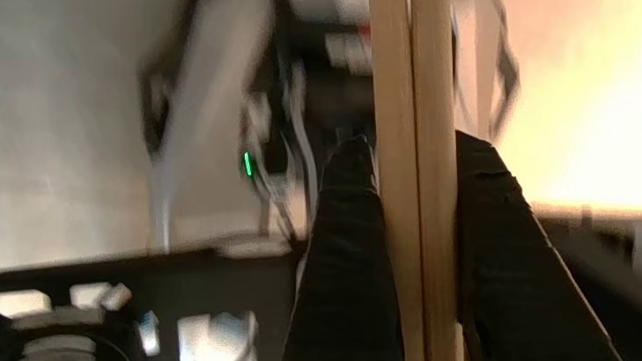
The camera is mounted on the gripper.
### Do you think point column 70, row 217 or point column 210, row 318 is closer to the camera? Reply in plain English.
Point column 210, row 318 is closer to the camera.

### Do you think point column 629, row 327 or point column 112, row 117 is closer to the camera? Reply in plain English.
Point column 629, row 327 is closer to the camera.

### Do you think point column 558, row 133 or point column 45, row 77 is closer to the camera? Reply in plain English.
Point column 45, row 77 is closer to the camera.

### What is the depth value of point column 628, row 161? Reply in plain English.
Point column 628, row 161 sits about 144.8 cm away.

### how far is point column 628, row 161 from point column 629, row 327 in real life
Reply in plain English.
I get 125.6 cm.

